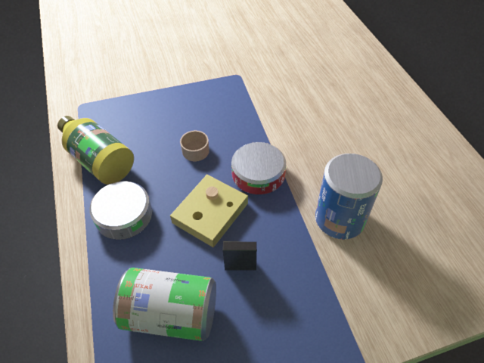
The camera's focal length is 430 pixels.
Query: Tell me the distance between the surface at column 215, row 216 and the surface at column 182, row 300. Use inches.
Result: 6.3
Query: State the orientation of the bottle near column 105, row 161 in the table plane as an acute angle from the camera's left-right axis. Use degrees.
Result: 42
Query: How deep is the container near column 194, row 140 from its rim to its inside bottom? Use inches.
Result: 0.9
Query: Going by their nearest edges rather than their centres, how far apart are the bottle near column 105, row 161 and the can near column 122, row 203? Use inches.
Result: 0.7
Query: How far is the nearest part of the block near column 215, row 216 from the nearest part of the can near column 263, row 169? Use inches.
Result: 0.5
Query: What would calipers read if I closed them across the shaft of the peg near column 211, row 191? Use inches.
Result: 0.7
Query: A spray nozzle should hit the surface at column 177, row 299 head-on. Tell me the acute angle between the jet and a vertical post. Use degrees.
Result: 11
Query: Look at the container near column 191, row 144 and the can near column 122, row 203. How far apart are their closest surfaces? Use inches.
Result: 3.8
